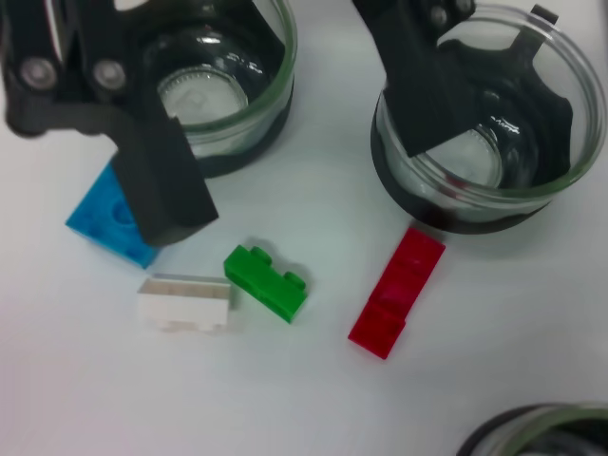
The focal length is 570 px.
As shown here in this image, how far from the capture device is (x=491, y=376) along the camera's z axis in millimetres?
212

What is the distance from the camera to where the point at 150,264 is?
0.220 meters

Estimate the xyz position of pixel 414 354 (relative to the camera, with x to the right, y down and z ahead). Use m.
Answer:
(0.039, 0.046, 0.214)

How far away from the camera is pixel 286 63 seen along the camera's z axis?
0.640 feet

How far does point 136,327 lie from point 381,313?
0.090m

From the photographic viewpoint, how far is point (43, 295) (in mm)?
215

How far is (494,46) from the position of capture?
219mm

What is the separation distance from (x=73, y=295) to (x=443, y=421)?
0.467ft

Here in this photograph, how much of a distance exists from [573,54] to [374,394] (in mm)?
140

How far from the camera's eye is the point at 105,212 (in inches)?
8.36

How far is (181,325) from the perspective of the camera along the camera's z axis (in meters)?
0.213

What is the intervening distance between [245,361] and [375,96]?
0.122m

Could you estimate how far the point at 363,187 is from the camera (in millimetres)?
234

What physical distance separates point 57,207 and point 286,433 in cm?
12.2

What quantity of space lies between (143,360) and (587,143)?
171 mm

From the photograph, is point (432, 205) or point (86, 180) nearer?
point (432, 205)

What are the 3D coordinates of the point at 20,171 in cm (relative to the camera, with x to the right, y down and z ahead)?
(-11.4, -2.3, 22.9)

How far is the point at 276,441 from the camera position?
7.98 inches

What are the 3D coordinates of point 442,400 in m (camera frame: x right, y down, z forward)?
(0.048, 0.062, 0.209)
